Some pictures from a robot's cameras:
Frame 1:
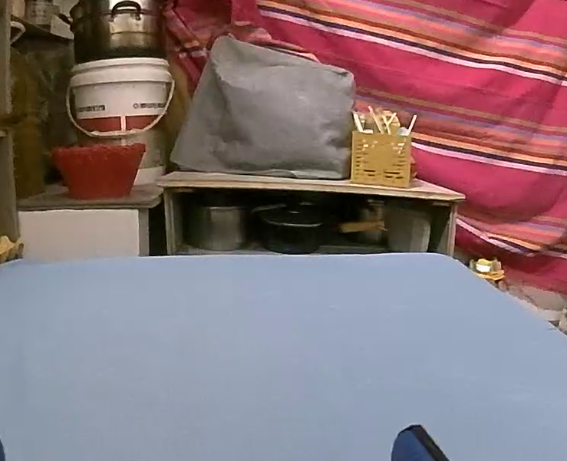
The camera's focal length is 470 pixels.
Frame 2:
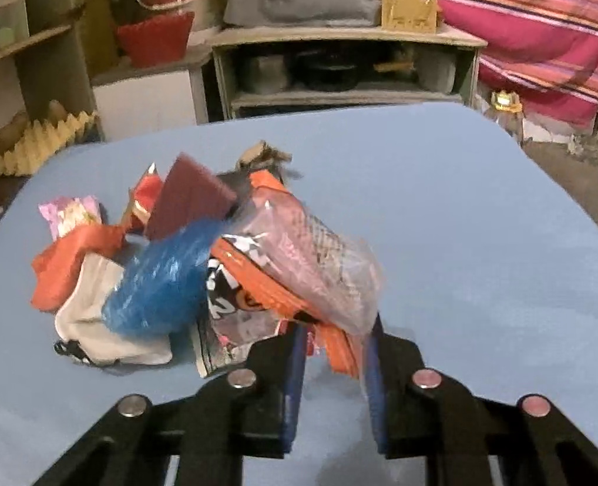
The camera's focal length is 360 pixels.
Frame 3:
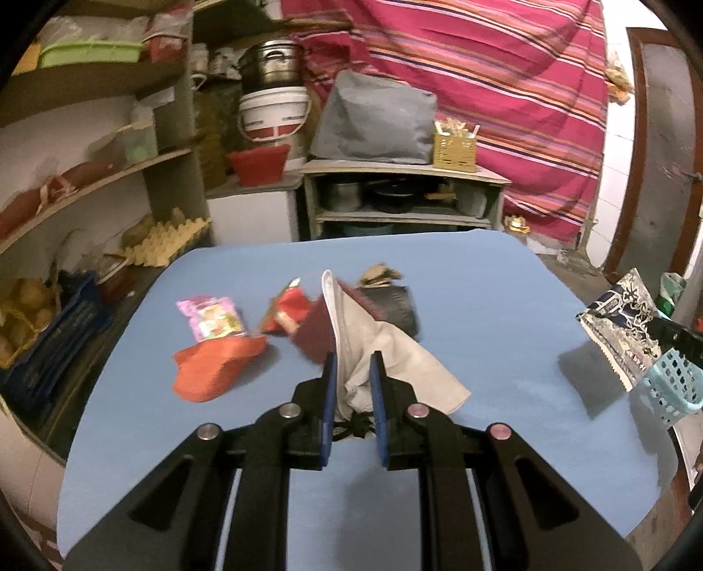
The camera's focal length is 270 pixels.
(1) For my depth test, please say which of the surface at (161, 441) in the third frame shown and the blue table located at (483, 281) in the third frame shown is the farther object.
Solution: the blue table located at (483, 281) in the third frame shown
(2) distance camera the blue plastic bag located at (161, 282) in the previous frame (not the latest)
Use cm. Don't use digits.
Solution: nineteen centimetres
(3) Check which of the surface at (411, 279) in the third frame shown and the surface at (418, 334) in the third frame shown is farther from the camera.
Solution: the surface at (411, 279) in the third frame shown
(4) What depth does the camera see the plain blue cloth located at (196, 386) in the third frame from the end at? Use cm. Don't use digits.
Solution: thirty-five centimetres
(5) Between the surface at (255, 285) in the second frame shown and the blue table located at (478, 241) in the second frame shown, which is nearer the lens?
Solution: the surface at (255, 285) in the second frame shown
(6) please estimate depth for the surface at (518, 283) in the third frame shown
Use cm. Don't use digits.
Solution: thirty-eight centimetres
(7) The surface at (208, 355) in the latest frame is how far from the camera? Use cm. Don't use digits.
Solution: twenty-three centimetres
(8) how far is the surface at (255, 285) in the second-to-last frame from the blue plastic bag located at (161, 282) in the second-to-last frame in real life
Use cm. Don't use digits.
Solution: ten centimetres
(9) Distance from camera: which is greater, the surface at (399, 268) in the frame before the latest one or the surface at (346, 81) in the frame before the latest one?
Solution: the surface at (346, 81) in the frame before the latest one
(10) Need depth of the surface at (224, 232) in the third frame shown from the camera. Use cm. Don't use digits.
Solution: ninety centimetres
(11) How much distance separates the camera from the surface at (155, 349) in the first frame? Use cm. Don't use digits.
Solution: forty centimetres
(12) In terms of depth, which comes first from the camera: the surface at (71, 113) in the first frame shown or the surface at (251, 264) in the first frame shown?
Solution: the surface at (251, 264) in the first frame shown
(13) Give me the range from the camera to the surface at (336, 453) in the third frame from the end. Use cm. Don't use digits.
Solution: twenty-eight centimetres
